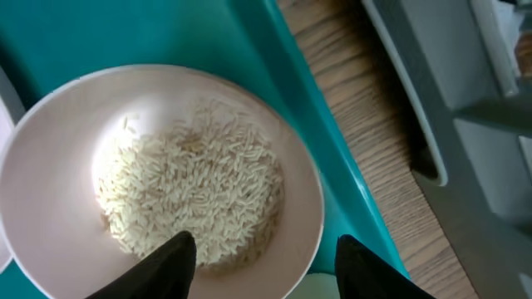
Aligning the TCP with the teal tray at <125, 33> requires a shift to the left.
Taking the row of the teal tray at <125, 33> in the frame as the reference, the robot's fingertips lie below it.
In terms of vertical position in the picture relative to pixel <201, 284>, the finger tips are further up.
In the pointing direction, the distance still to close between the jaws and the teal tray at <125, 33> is 6.1cm.
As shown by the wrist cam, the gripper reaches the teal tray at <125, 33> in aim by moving up.
